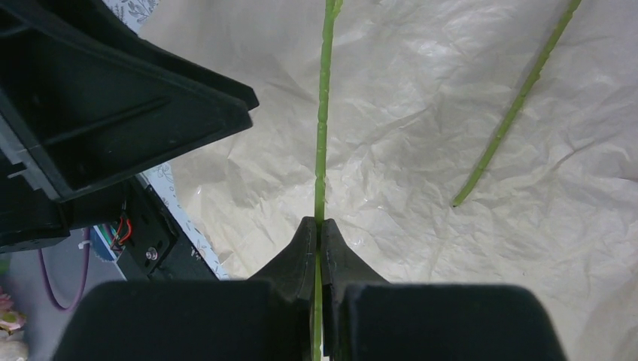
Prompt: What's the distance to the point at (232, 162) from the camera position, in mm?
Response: Around 289 mm

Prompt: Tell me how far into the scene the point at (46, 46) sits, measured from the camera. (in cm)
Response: Around 12.3 cm

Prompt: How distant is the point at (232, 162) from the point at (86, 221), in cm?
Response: Around 18.5 cm

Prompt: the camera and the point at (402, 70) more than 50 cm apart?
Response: No

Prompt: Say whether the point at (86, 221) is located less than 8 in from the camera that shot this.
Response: No

